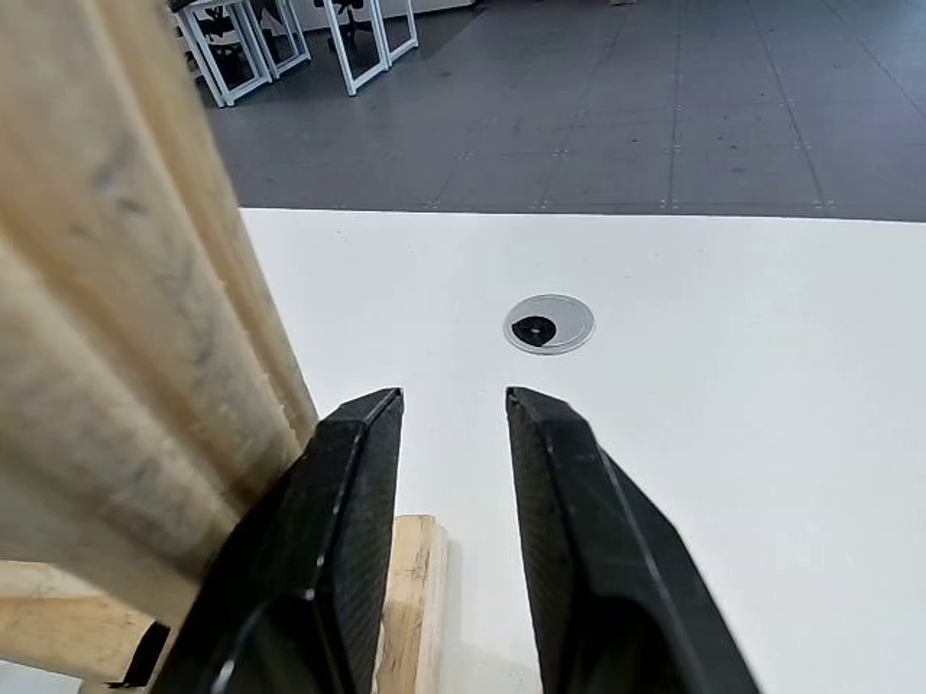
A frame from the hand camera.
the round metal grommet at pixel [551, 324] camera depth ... 29.2 centimetres
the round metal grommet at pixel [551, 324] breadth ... 5.8 centimetres
